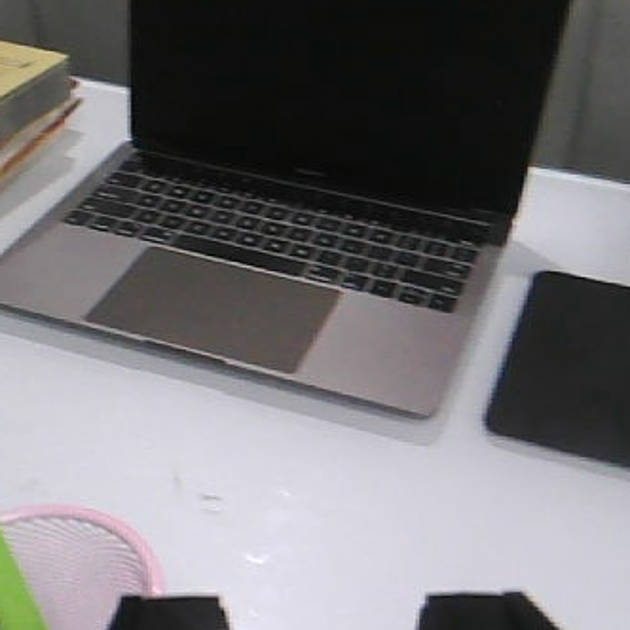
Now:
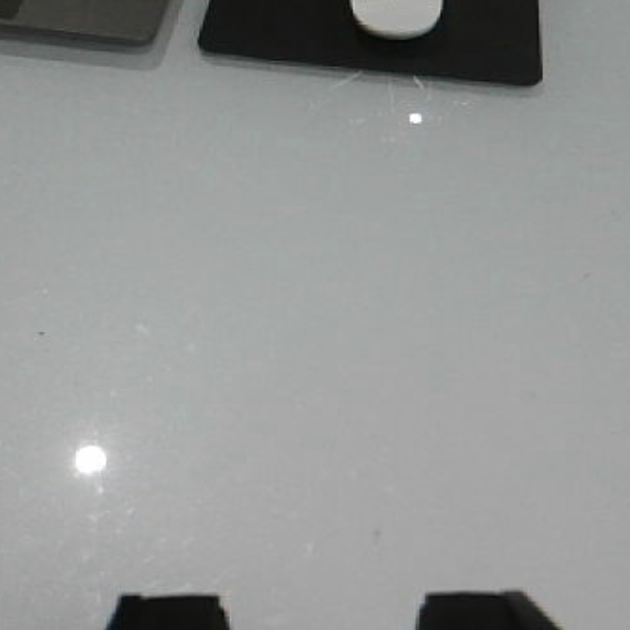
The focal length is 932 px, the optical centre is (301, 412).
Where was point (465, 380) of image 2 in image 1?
out of view
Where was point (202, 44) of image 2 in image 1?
[488, 423]
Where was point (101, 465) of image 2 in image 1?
out of view
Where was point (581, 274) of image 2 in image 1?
out of view
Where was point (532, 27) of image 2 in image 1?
out of view
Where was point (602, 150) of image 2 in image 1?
out of view
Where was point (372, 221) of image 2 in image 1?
out of view
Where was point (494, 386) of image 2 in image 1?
out of view
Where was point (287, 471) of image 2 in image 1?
out of view
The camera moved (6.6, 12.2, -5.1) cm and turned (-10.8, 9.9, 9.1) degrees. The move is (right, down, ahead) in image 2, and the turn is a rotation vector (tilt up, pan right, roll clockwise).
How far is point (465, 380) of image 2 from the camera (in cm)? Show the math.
Same point in image 1: out of view, so can't triangulate
Depth ≈ 43.1 cm
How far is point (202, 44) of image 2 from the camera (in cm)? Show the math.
Same point in image 1: (488, 423)
Lens distortion: small
With the camera's turn undone = (488, 423) rotated by (10.8, -9.9, -9.1) degrees = (312, 230)
Shift in y = 230 - 44 = 186 px
Pixels from centre = 230 - 412 = -182 px
Depth = (focal length * move down - pixels from centre * move ahead) / shift = (932 * 12.2 - (-182) * (-5.1)) / 186 = (11370.4 - 928.2) / 186 = 10442.2 / 186 = 56.1 cm
